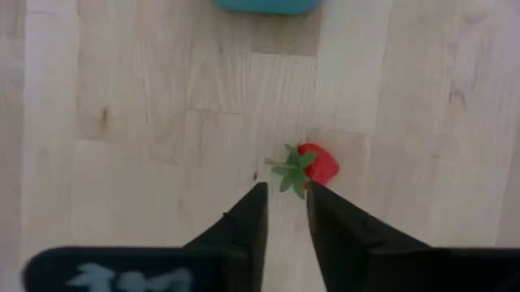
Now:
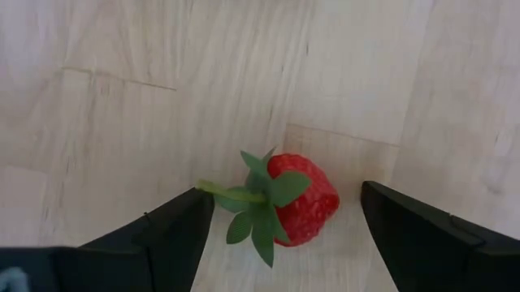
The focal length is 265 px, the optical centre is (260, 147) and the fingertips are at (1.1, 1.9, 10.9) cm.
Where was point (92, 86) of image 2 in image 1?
[200, 117]
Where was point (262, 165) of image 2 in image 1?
[295, 150]
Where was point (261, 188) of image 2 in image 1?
[295, 161]
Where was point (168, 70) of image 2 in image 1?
[240, 105]
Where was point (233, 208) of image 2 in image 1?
[281, 173]
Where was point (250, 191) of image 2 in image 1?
[290, 163]
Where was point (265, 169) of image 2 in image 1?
[296, 152]
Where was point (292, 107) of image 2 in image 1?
[309, 119]
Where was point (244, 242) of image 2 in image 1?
[289, 190]
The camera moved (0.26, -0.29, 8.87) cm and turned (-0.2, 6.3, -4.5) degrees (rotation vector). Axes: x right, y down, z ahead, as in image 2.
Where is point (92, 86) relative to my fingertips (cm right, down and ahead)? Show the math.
Match in image 1: (200, 117)
Lens distortion: small
With the camera's turn undone = (200, 117) rotated by (0.2, -6.3, 4.5) degrees = (171, 109)
Shift in x = 171 - 92 = 79 px
Pixels from centre = 171 - 260 = -89 px
Depth = (focal length × move right - pixels from centre × move ahead) / shift = (265 × 0.26 - (-89) × 8.87) / 79 = (68.9 - (-789.43)) / 79 = 858.33 / 79 = 10.9 cm
Right of the camera = (x - centre x) × depth / focal length = (92 - 260) × 10.9 / 265 = -6.9 cm
Down from the camera = (y - centre y) × depth / focal length = (86 - 147) × 10.9 / 265 = -2.5 cm
From the fingertips = (right, down, depth) - fingertips = (-6.9, -2.5, 10.9) - (1.1, 1.9, 10.9) = (-8.0, -4.4, 0.0) cm
Would closing now pinch that exact spot? no
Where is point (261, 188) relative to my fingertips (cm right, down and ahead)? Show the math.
Match in image 1: (295, 161)
Lens distortion: small
With the camera's turn undone = (295, 161) rotated by (0.2, -6.3, 4.5) degrees = (265, 162)
Shift in y = 162 - 188 = -26 px
Pixels from centre = 162 - 147 = 15 px
Depth = (focal length × move down - pixels from centre × move ahead) / shift = (265 × (-0.29) - 15 × 8.87) / (-26) = (-76.85 - 133.05) / (-26) = -209.9 / (-26) = 8.1 cm
Right of the camera = (x - centre x) × depth / focal length = (261 - 260) × 8.1 / 265 = 0.0 cm
Down from the camera = (y - centre y) × depth / focal length = (188 - 147) × 8.1 / 265 = 1.3 cm
From the fingertips = (right, down, depth) - fingertips = (0.0, 1.3, 8.1) - (1.1, 1.9, 10.9) = (-1.1, -0.6, -2.8) cm
Would closing now pinch that exact spot? maybe
